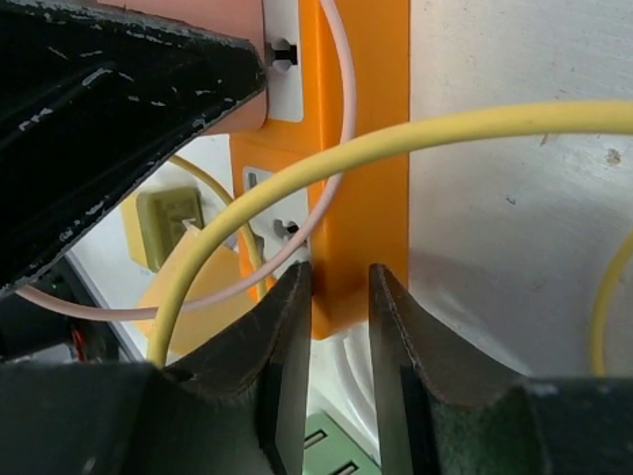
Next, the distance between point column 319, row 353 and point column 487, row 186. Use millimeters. 108 millimeters.
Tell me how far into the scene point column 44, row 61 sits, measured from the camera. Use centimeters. 10.4 centimeters.
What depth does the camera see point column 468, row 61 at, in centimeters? 12.9 centimeters.
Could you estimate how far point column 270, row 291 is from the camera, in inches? 4.7 inches.
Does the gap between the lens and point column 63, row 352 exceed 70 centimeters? Nope.
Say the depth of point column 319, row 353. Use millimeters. 214 millimeters.
